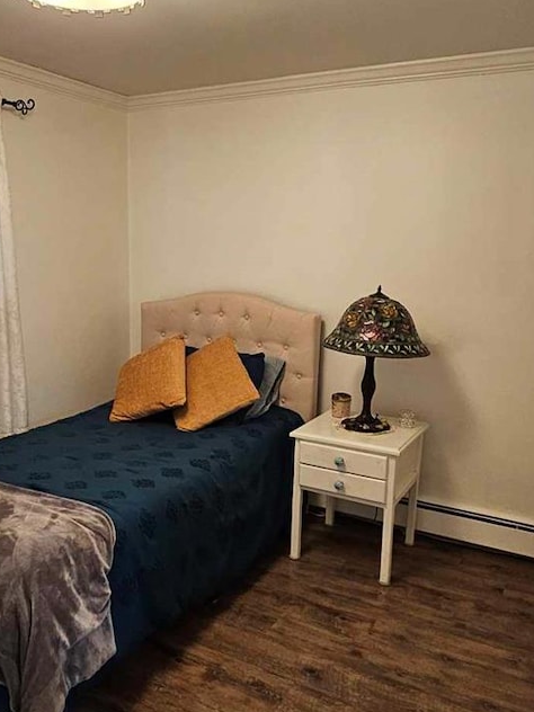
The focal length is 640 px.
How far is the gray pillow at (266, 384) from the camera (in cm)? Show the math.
Edges: (276, 357), (259, 418)
Physical size ≈ 33.5 cm
Size in pixels = √((276 - 259)² + (418 - 357)²) = 63 px
Depth = focal length × physical size / size in pixels = 640 × 33.5 / 63 = 340.3 cm
